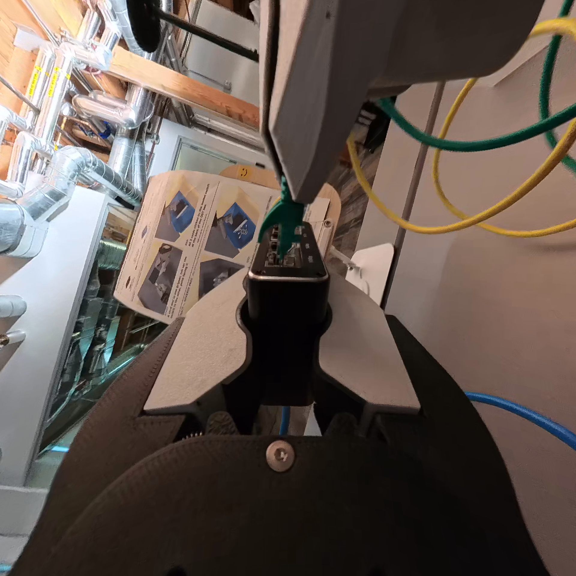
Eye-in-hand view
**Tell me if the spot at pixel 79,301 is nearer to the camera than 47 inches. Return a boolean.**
False

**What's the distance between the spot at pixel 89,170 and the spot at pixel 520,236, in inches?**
125.5 inches

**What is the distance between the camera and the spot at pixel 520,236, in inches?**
9.1 inches

